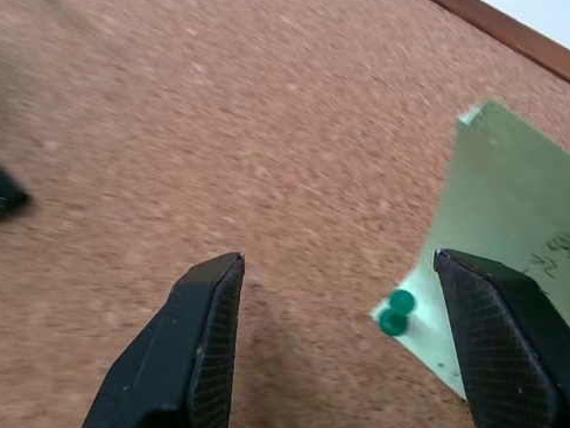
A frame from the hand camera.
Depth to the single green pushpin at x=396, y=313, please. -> 116 millimeters.
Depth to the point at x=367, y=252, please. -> 129 millimeters.
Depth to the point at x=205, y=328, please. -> 75 millimeters.
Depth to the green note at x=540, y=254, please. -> 86 millimeters.
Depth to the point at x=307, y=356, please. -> 110 millimeters.
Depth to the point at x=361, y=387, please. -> 106 millimeters.
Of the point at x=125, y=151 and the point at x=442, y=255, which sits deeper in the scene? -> The point at x=125, y=151.
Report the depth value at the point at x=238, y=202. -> 137 millimeters.
